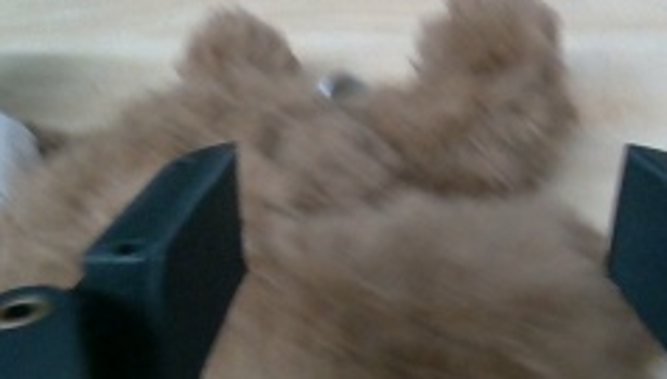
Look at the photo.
(1) Which sits further from the lens, the surface at column 441, row 175 or the surface at column 99, row 313? Reply in plain English.
Solution: That would be the surface at column 441, row 175.
(2) Which one is farther, camera-wise: the surface at column 127, row 57 or the surface at column 105, row 259? Reply in plain English.
Solution: The surface at column 127, row 57 lies farther out.
(3) Is it the case that the surface at column 472, row 172 is closer to the camera than the surface at column 133, row 346? True or false?
Solution: False
(4) Does the gap between the lens and the surface at column 648, row 4 exceed 17 in? True or false?
Solution: False
